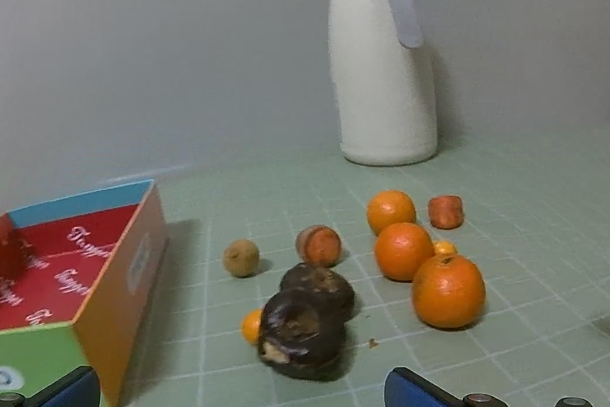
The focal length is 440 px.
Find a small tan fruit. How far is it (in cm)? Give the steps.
Pixel: (242, 256)
Edges: (240, 239), (240, 277)
Span in pixels = 277 - 239 = 38 px
True span: about 2.7 cm
Depth = focal length * true span / span in pixels = 440 * 2.7 / 38 = 31.3 cm
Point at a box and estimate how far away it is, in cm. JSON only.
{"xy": [48, 293], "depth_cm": 34.3}
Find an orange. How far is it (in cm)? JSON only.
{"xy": [449, 293], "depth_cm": 20.7}
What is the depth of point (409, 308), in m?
0.247
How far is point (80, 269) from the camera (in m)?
0.376
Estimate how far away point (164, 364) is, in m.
0.243
